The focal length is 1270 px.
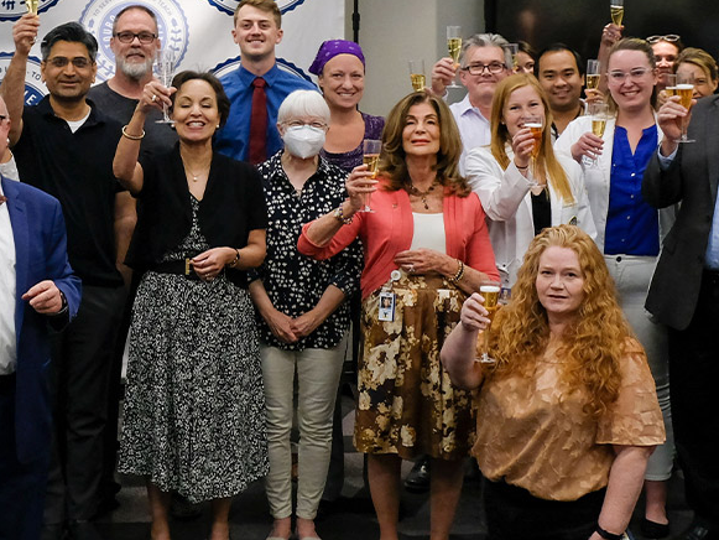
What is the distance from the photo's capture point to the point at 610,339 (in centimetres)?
363

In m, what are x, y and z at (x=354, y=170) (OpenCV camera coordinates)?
(-0.02, -0.29, 3.71)

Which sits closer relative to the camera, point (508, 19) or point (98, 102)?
point (98, 102)

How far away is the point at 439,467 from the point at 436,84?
2094mm

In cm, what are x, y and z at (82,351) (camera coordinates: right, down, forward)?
(-90, 27, 407)

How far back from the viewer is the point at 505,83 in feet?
14.5

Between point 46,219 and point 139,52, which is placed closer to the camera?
point 46,219

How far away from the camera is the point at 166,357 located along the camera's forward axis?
13.0ft

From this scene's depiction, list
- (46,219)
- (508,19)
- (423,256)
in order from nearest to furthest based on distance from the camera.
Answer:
(46,219) < (423,256) < (508,19)

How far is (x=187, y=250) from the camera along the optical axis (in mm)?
3951

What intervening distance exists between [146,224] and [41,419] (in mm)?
982

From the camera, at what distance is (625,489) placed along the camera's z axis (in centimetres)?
357

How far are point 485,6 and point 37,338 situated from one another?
457 cm

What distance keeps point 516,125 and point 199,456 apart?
1.51m

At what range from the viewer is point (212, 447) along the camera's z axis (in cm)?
397

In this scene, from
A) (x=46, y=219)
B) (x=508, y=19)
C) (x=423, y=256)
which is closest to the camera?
(x=46, y=219)

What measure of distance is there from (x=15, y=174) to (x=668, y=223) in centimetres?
225

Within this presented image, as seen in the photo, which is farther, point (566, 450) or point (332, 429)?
point (332, 429)

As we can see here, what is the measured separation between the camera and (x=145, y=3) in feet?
22.1

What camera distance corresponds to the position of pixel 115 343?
427cm

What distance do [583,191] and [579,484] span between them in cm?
116

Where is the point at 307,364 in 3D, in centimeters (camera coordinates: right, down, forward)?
(-18, 31, 417)

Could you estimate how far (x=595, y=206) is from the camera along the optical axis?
4494 mm
